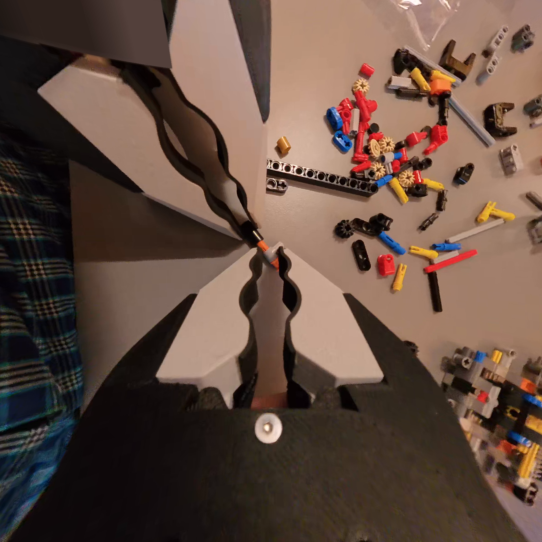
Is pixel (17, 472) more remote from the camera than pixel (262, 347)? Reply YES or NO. NO.
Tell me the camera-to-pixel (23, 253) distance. 10.9 centimetres.
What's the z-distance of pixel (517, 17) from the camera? 20.0 centimetres.
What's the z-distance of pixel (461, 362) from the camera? 16.2 centimetres.
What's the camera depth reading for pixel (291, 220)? 16.0 centimetres.
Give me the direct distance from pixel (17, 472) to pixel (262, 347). 11.6 centimetres.
